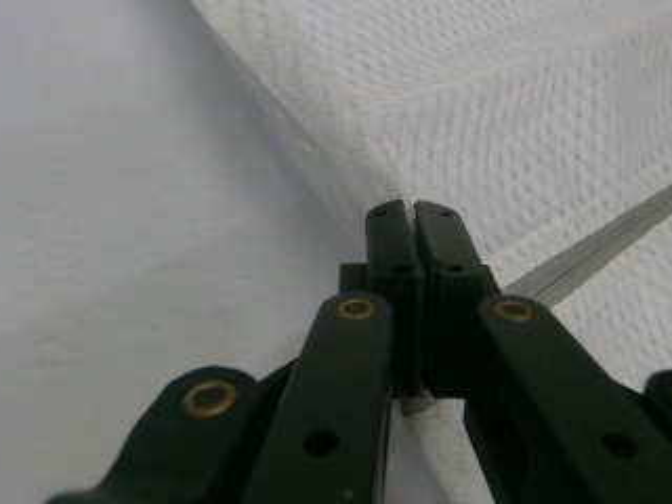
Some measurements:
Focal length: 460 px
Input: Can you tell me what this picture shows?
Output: A black robotic gripper is closed at the edge of a white mesh fabric item with a grey zipper, on a plain pale surface.
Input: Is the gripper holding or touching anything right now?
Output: It appears to be pinching the edge of the white mesh fabric between its closed fingertips.
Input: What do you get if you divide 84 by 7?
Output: 12
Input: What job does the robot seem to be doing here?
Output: Handling a white mesh fabric item
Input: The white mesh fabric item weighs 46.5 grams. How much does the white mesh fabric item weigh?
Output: 46.5 grams
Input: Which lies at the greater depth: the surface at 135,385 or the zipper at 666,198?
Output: the zipper at 666,198
